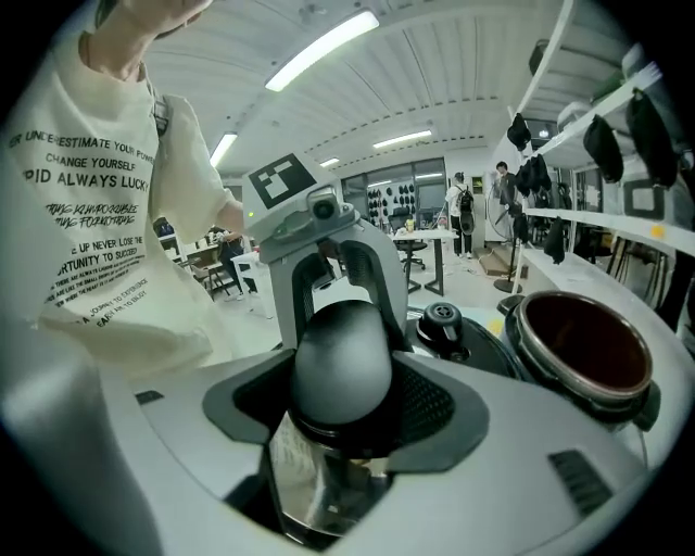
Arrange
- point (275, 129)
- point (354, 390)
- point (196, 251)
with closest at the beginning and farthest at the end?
1. point (354, 390)
2. point (275, 129)
3. point (196, 251)

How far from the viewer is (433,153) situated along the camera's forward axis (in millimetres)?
3513

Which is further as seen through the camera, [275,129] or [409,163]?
[409,163]

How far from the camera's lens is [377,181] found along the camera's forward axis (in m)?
4.646

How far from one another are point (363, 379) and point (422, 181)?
5.236 m

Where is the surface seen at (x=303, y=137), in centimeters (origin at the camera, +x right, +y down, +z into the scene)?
(-84.7, -285.6, 283.1)

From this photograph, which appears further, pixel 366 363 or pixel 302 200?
pixel 302 200

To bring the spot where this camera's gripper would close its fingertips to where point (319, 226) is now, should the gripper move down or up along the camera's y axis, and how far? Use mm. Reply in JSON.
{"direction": "up", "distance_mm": 96}

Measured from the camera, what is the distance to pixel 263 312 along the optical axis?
2.116 m

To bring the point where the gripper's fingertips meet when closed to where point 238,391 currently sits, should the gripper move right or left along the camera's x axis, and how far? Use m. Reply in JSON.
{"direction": "left", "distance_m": 0.038}

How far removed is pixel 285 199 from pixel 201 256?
4174 mm

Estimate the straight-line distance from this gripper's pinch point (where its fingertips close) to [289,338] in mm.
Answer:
36

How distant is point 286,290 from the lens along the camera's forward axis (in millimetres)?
134

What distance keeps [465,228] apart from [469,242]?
34.4 centimetres

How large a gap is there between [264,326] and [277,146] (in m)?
3.682

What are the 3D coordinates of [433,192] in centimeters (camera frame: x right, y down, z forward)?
(250.4, -223.0, 397.1)

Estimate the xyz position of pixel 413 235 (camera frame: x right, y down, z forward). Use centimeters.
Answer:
(84.4, -46.0, 188.3)

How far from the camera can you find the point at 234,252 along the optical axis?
219.2 centimetres

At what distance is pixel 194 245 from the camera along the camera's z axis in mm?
2740

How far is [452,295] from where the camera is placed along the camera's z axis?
6.089ft

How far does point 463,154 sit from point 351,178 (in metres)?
3.381

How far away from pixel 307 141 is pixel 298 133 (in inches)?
18.90

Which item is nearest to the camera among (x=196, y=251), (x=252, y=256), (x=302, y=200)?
(x=302, y=200)

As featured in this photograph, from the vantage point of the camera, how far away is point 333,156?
3827mm

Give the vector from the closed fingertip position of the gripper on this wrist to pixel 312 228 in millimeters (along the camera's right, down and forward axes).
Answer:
(-22, -94, 40)

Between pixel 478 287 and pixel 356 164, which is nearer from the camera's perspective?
pixel 478 287

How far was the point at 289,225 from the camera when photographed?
0.473ft
